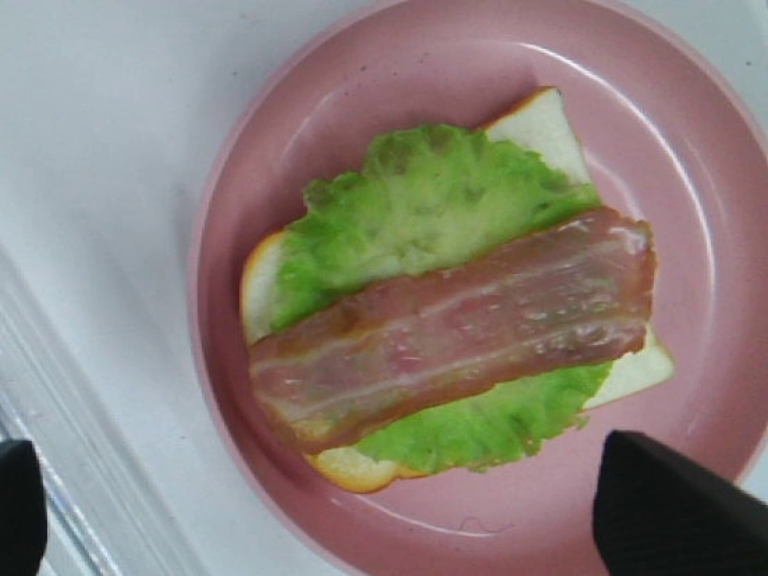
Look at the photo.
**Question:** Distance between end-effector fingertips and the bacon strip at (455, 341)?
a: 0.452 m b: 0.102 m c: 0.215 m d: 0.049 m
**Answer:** b

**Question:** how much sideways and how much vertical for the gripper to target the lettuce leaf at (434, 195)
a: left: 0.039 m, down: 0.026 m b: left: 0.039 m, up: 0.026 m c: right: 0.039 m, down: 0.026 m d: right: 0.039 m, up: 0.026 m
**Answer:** d

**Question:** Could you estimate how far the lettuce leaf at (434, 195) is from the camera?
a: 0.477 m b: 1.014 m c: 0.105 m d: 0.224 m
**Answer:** d

